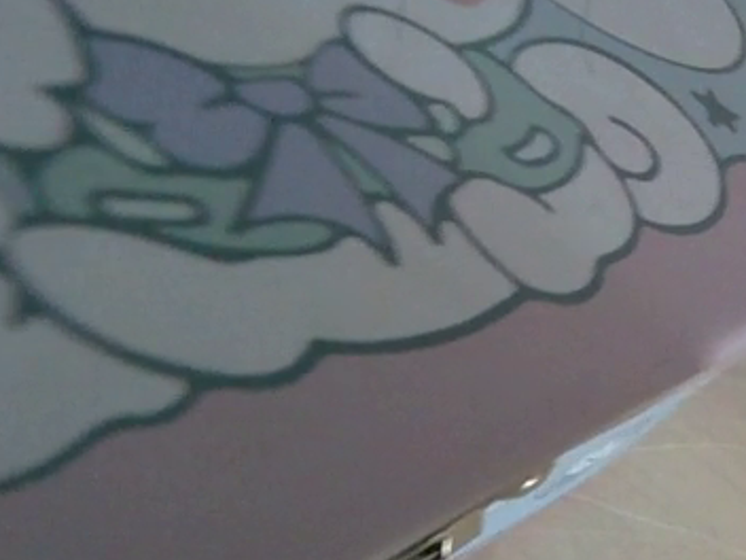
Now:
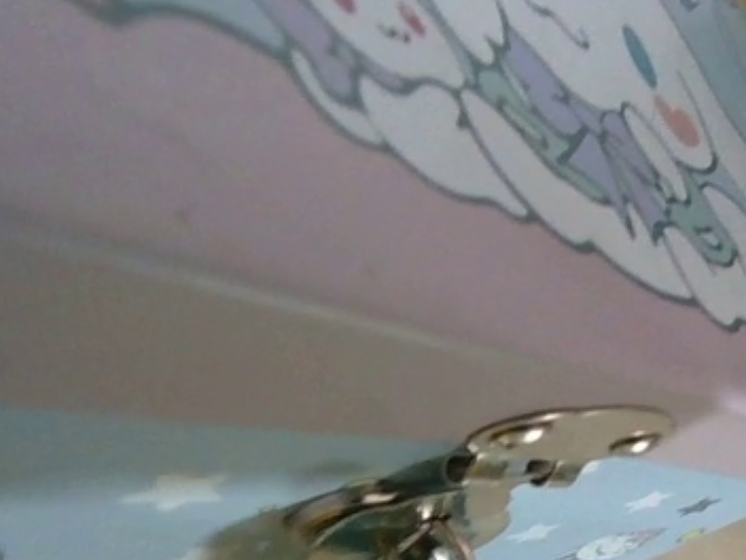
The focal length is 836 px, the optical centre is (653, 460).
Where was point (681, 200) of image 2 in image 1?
moved
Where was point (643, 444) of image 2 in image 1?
moved
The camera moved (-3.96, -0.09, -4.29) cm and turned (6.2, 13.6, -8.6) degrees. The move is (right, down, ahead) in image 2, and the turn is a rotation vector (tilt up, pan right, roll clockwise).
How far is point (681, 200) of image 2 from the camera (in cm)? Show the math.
Match in image 1: it moved, so can't triangulate
Depth by eye: about 9.1 cm
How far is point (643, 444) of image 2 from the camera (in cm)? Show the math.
Match in image 1: it moved, so can't triangulate
Depth by eye: about 8.2 cm
